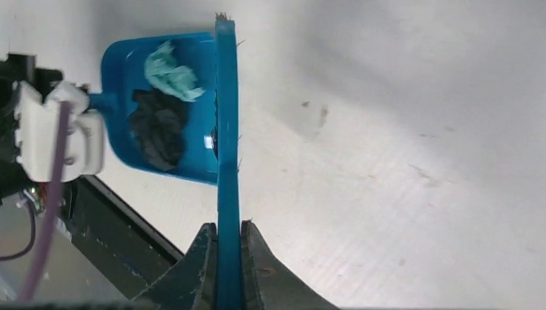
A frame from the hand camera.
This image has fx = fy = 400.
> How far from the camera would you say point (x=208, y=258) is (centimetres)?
I'd estimate 9.9 cm.
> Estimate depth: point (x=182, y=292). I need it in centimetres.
About 7.8 cm from the camera.
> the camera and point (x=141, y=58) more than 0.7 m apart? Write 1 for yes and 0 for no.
0
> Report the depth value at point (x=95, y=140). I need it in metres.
0.252 m.
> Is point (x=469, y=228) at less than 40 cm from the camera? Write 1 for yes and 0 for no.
1
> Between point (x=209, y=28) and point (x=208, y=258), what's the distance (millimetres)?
Approximately 268 mm.
